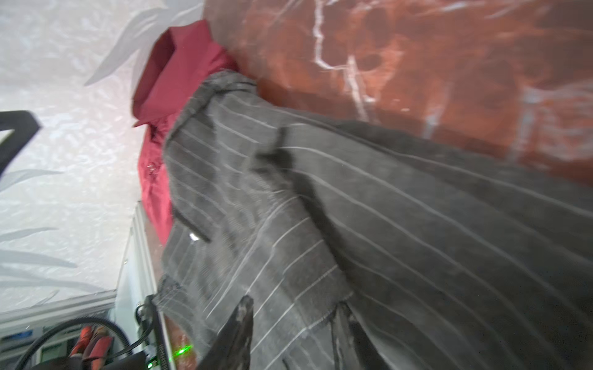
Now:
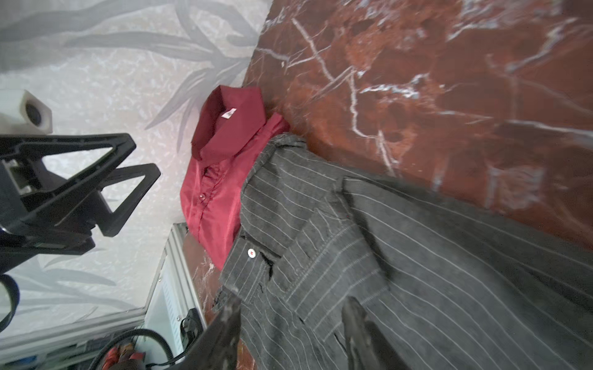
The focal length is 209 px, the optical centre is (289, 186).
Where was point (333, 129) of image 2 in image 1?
[292, 65]
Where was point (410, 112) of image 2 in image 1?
[395, 18]
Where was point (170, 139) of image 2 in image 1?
[120, 100]
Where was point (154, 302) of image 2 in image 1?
[123, 286]
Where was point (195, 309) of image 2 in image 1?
[152, 296]
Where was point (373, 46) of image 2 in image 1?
out of view
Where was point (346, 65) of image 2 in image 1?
out of view
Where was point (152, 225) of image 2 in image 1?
[112, 202]
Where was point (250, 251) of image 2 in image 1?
[192, 231]
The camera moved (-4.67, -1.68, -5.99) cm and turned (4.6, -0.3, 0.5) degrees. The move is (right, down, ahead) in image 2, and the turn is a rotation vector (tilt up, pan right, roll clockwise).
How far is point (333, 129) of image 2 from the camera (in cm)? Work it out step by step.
Same point in image 1: (292, 65)
Lens distortion: small, but non-square pixels can throw off triangulation
Estimated depth: about 23.2 cm
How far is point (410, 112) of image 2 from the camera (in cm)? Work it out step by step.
Same point in image 1: (395, 18)
Lens distortion: small, but non-square pixels can throw off triangulation
Estimated depth: about 17.9 cm
